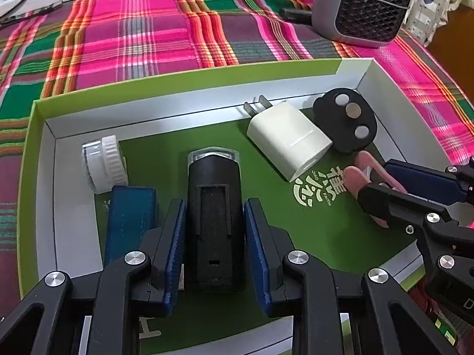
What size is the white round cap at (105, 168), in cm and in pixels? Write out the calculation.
Actual size ≈ 2.4 cm
Edge pixels: (96, 140), (112, 188)
Apparent size = √((112 − 96)² + (188 − 140)²) = 51 px
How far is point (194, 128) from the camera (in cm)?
16.3
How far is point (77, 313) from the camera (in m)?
0.061
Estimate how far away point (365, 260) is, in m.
0.119
